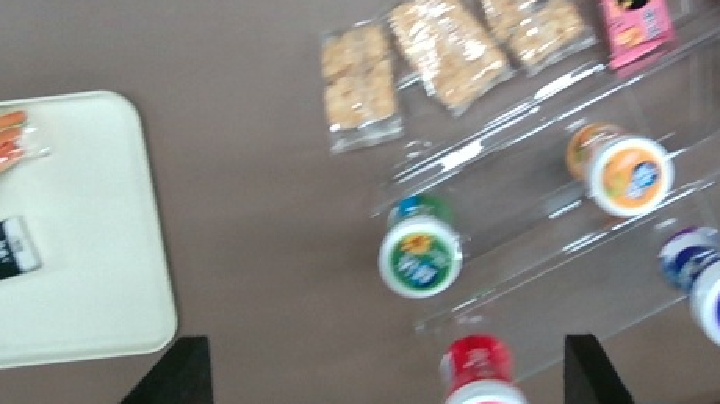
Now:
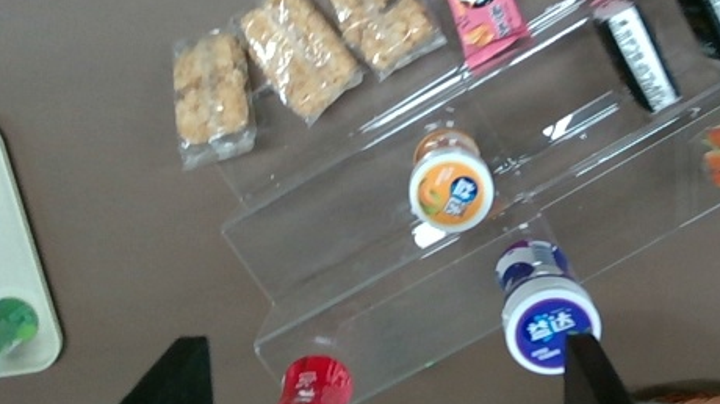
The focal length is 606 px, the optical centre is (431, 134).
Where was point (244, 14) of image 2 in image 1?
[394, 8]
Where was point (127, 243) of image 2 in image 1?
[252, 227]
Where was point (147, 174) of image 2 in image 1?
[279, 159]
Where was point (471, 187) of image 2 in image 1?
[653, 171]
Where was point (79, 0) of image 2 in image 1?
out of view
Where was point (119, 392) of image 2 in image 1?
[227, 377]
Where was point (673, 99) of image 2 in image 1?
out of view
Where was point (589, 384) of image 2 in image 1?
on the gripper
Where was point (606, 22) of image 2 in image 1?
out of view
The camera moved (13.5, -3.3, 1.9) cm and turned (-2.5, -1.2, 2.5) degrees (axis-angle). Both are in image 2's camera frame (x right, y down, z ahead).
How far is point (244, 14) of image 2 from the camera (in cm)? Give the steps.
Same point in image 1: (394, 8)
Lens distortion: small
Corrected for the turn = (394, 8) rotated by (2.5, 1.2, -2.5) degrees = (400, -18)
Shift in x = 400 - 244 = 156 px
Pixels from centre = 400 - 431 = -31 px
Depth = (focal length * move right - pixels from centre * move ahead) / shift = (606 * 13.5 - (-31) * 1.9) / 156 = (8181 - (-58.9)) / 156 = 8239.9 / 156 = 52.8 cm
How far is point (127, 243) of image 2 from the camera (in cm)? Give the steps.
Same point in image 1: (252, 227)
Lens distortion: small
Corrected for the turn = (252, 227) rotated by (2.5, 1.2, -2.5) degrees = (270, 207)
Shift in x = 270 - 127 = 143 px
Pixels from centre = 270 - 431 = -161 px
Depth = (focal length * move right - pixels from centre * move ahead) / shift = (606 * 13.5 - (-161) * 1.9) / 143 = (8181 - (-305.9)) / 143 = 8486.9 / 143 = 59.3 cm
